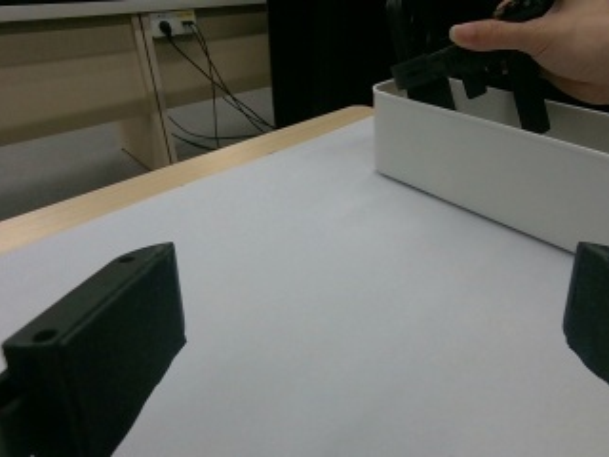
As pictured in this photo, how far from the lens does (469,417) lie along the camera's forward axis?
0.731 ft

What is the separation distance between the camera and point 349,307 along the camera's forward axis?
296 mm

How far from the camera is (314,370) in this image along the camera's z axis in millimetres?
254

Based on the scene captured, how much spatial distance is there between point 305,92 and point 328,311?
147.1 centimetres

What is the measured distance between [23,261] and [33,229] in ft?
0.275

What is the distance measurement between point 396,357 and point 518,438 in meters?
0.080

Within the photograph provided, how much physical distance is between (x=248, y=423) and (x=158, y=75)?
1.654 metres

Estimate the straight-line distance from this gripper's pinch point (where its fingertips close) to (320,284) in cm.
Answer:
20.9

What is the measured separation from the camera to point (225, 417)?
231mm

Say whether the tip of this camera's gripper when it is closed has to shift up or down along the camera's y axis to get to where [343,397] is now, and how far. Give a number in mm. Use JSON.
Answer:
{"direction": "down", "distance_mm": 90}

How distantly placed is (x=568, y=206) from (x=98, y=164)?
85.22 inches

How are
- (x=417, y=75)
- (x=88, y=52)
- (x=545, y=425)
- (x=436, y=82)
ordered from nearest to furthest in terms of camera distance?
(x=545, y=425)
(x=417, y=75)
(x=436, y=82)
(x=88, y=52)

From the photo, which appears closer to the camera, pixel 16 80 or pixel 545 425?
pixel 545 425

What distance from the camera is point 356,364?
256 millimetres

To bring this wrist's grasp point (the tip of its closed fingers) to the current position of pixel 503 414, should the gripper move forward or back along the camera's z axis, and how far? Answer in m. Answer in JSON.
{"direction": "forward", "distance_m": 0.112}

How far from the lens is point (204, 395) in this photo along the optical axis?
0.797 feet

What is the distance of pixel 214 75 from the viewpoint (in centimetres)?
173.2

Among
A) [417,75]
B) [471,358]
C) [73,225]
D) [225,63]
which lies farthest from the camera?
[225,63]

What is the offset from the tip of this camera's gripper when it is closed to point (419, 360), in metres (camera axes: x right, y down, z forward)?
(0.053, 0.076, 0.144)

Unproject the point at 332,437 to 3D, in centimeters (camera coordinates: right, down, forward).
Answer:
(1.5, 11.1, 21.8)

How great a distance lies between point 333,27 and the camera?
1.420 m

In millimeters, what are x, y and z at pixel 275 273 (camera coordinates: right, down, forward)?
(-22, 35, 331)

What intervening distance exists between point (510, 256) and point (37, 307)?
36.8cm

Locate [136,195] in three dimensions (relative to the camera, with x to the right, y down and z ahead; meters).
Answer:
(-0.185, -0.037, 0.475)

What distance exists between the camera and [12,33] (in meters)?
1.315

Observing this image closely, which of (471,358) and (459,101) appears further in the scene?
(459,101)
